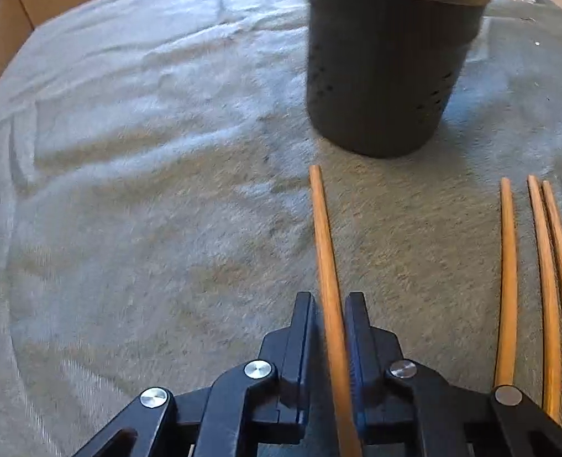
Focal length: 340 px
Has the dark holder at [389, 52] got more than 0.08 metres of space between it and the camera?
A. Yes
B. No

A.

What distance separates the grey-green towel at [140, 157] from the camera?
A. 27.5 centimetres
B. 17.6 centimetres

B.

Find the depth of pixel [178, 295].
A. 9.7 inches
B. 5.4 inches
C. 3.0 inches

B.

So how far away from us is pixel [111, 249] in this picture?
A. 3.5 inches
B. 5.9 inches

B.

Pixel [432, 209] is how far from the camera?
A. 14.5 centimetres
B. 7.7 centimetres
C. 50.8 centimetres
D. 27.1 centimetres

A.

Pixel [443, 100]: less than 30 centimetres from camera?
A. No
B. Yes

B.

